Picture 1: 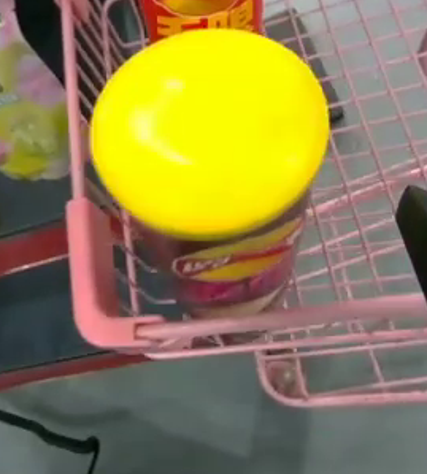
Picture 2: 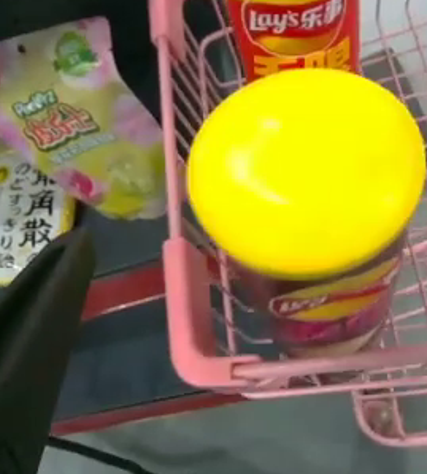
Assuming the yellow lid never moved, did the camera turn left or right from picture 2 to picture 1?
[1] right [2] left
1
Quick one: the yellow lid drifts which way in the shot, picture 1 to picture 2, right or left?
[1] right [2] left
1
